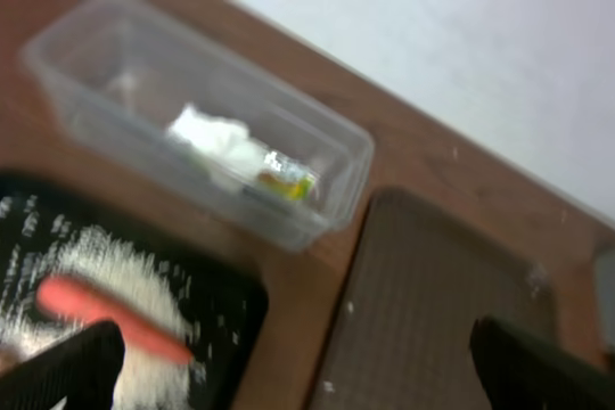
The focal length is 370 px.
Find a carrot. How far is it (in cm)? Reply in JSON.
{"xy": [70, 297], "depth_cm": 29.6}
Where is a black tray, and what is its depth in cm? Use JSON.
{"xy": [223, 290], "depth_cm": 36.9}
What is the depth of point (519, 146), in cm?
63.1
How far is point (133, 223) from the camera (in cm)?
37.0
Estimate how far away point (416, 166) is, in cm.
55.7
